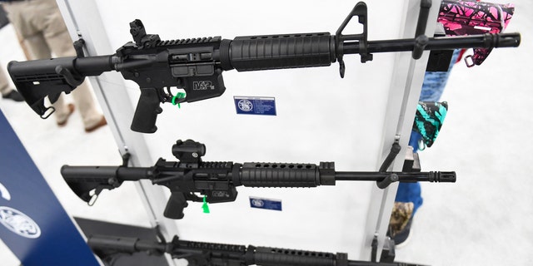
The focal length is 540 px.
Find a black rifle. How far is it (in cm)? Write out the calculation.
Pixel: (224, 176)
Endpoints: (64, 176), (454, 176)
Span in the image = 454 - 64 = 390 px
Real span ≈ 81.3 cm
Distance = focal length · real span / span in the image = 540 · 81.3 / 390 = 112.6 cm
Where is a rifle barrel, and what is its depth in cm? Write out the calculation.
Pixel: (440, 43)
Endpoints: (343, 50), (520, 38)
Span in the image = √((520 - 343)² + (50 - 38)²) = 177 px
Real span ≈ 27.2 cm
Distance = focal length · real span / span in the image = 540 · 27.2 / 177 = 83.0 cm
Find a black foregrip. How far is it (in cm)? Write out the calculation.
Pixel: (281, 51)
Endpoints: (230, 54), (334, 48)
Span in the image = √((334 - 230)² + (54 - 48)²) = 104 px
Real span ≈ 17.3 cm
Distance = focal length · real span / span in the image = 540 · 17.3 / 104 = 89.8 cm
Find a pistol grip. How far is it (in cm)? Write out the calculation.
Pixel: (146, 111)
Endpoints: (141, 132), (152, 88)
Span in the image = √((152 - 141)² + (132 - 88)²) = 45 px
Real span ≈ 8.8 cm
Distance = focal length · real span / span in the image = 540 · 8.8 / 45 = 105.6 cm
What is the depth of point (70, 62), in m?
1.019
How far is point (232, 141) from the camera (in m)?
1.225
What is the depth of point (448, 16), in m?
1.117
